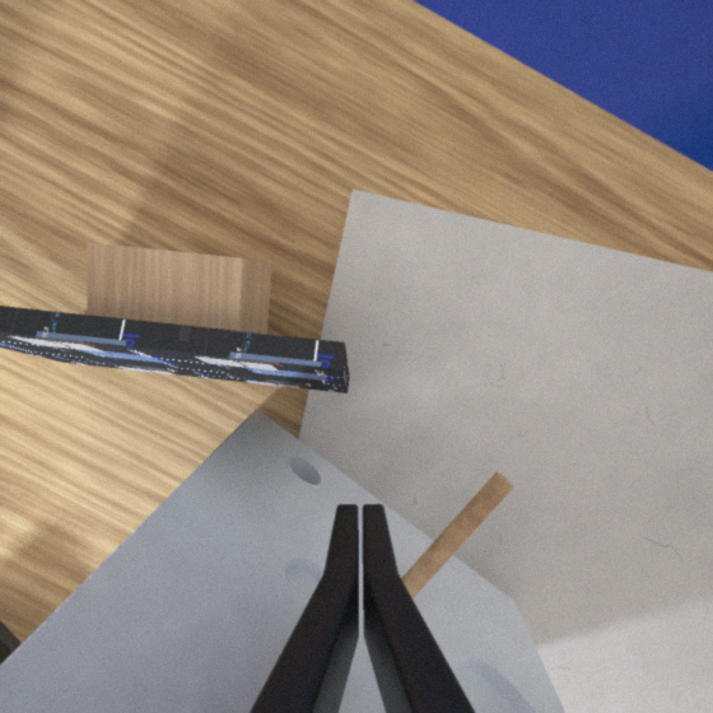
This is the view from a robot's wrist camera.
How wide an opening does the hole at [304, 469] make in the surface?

2.1 centimetres

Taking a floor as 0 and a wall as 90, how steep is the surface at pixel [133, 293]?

0°

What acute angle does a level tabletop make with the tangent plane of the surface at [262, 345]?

19°

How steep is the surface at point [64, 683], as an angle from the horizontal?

90°

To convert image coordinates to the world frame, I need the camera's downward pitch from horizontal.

81°

